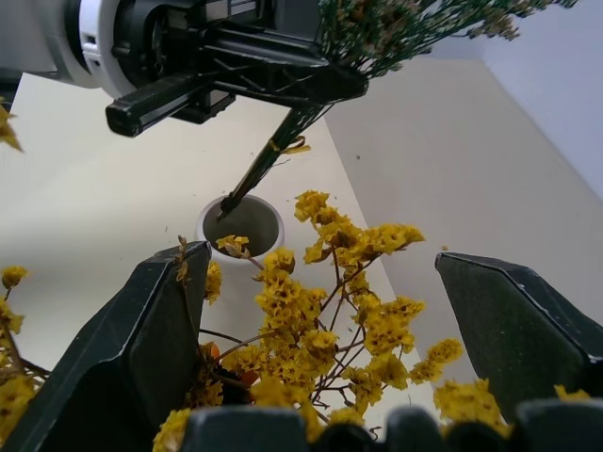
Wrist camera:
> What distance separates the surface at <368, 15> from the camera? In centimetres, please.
12.9 centimetres
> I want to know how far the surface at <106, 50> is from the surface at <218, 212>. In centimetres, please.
13.5 centimetres
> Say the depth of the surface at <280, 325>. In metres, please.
0.118 metres
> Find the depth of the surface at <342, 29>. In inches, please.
5.2 inches
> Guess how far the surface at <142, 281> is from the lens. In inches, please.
2.8 inches
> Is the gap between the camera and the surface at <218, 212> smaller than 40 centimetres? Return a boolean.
True
